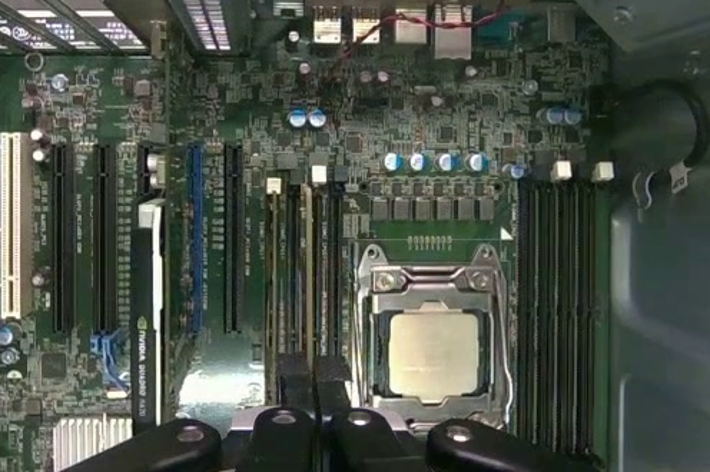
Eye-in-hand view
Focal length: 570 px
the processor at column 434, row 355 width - 4.4 cm
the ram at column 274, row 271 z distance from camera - 27.4 cm
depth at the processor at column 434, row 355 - 27.1 cm
